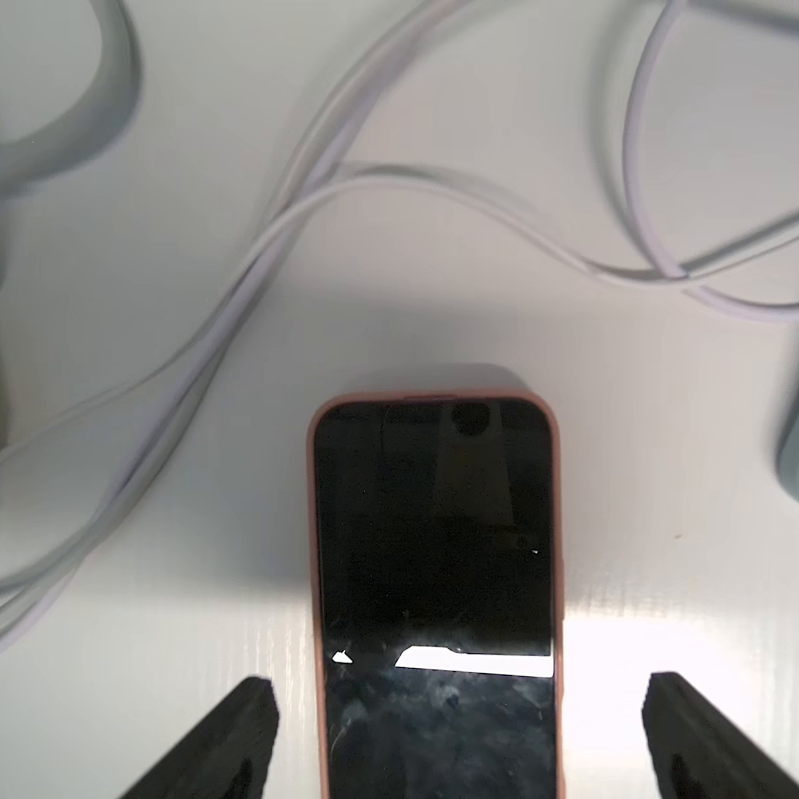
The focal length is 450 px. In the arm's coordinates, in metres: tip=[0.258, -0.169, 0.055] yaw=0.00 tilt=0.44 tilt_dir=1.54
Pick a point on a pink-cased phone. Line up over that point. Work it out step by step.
Pink-cased phone: pixel (435, 554)
Going straight down, the gripper lands at: (461, 606)
Offset right in the picture ~ -0.007 m
Offset up in the picture ~ 0.014 m
Picture right, in the arm's axes = (cos(yaw), sin(yaw)) = (cos(0.00), sin(0.00)) = (1.000, 0.000)
Picture up, in the arm's axes = (-sin(yaw), cos(yaw)) = (0.000, 1.000)
Move = offset right * picture right + offset up * picture up = -0.007 * (1.000, 0.000) + 0.014 * (0.000, 1.000) = (-0.007, 0.014) m
New position = tip + move = (0.258, -0.169) + (-0.007, 0.014) = (0.251, -0.155) m
Distance to move = sqrt((-0.007)**2 + 0.014**2) = 0.016 m
Lined up before moving (within 0.02 m)? 0.016 < 0.02, so yes
